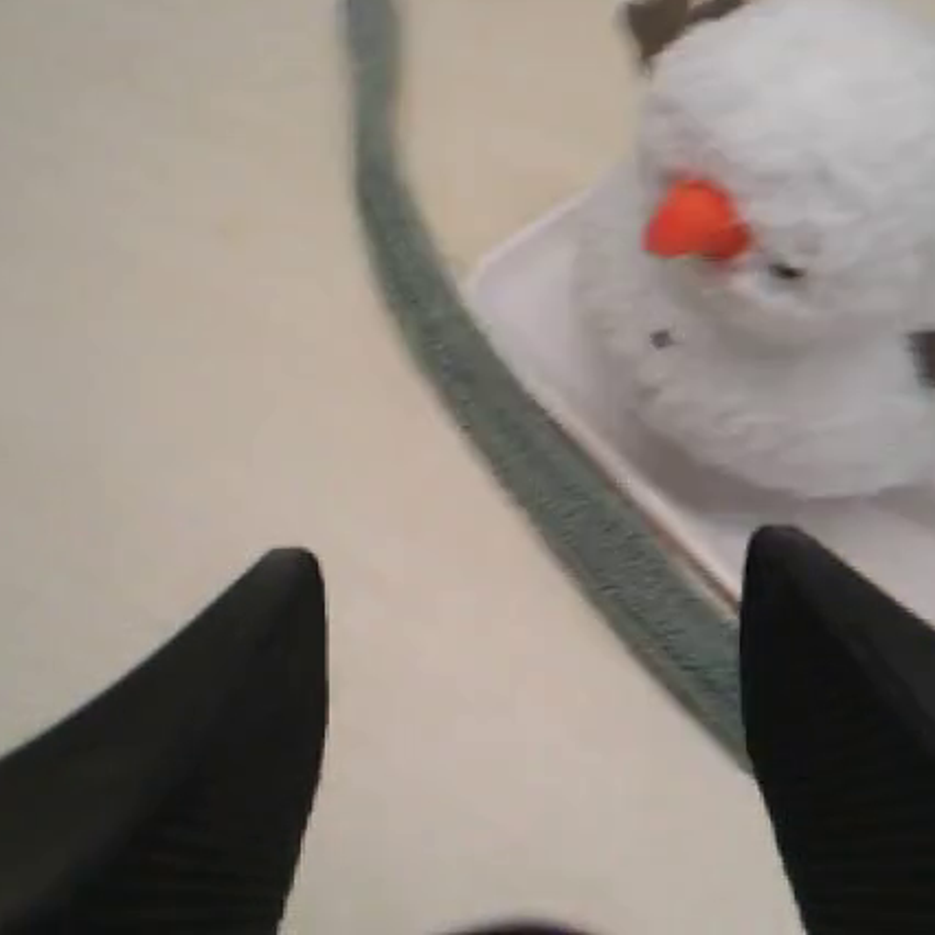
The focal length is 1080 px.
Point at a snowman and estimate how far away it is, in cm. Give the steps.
Location: (771, 264)
Opposite edges: (828, 496), (922, 25)
Size in the image = √((922 − 828)² + (496 − 25)²) = 480 px
Physical size ≈ 14.4 cm
Depth = focal length × physical size ÷ size in the image = 1080 × 14.4 ÷ 480 = 32.4 cm
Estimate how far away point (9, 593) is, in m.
0.440
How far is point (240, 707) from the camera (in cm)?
8.8
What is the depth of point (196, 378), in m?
0.490
